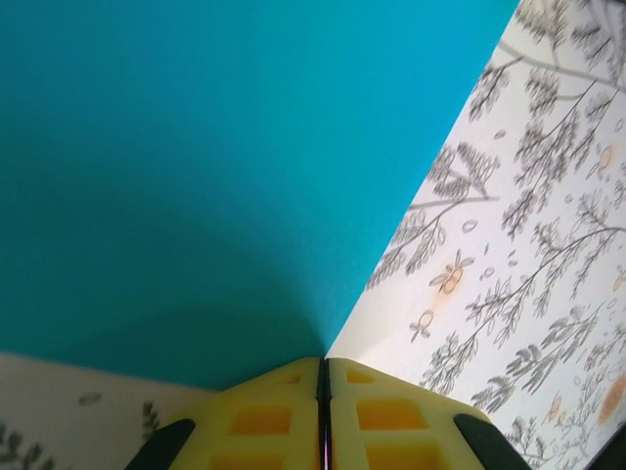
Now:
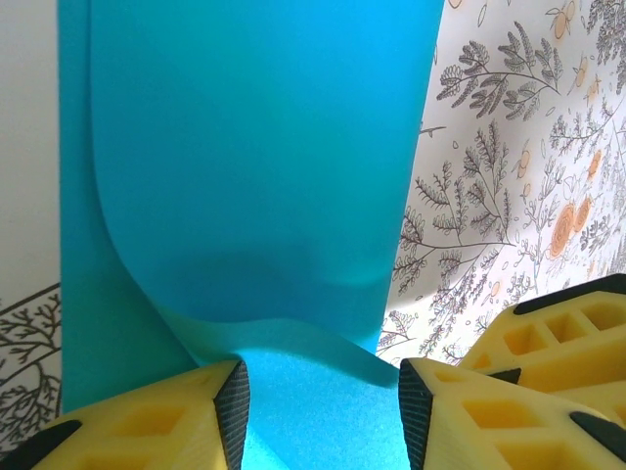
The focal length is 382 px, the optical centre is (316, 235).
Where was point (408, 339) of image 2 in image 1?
[487, 197]
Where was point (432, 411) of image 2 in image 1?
on the gripper
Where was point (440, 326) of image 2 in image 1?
[531, 192]
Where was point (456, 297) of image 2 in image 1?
[552, 152]
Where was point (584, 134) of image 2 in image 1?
out of view
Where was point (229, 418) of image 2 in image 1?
on the gripper
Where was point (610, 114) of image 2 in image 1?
out of view
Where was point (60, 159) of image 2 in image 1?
out of view
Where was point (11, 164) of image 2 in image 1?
out of view
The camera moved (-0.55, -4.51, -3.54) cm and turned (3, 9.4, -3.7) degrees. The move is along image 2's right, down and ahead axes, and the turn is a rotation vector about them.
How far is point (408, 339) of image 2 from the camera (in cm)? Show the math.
Match in image 1: (487, 197)
Lens distortion: small
Corrected for the turn = (487, 197) rotated by (-3, -9.4, 3.7) degrees = (417, 227)
Disparity in y = 227 - 339 = -112 px
Pixels from centre = 227 - 235 = -8 px
Depth = (focal length * move down - pixels from centre * move ahead) / disparity = (382 * (-4.51) - (-8) * (-3.54)) / (-112) = (-1722.82 - 28.32) / (-112) = -1751.14 / (-112) = 15.6 cm
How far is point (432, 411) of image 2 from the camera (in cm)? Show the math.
Match in image 1: it moves with the camera, so can't triangulate
Depth by eye ~ 6.9 cm
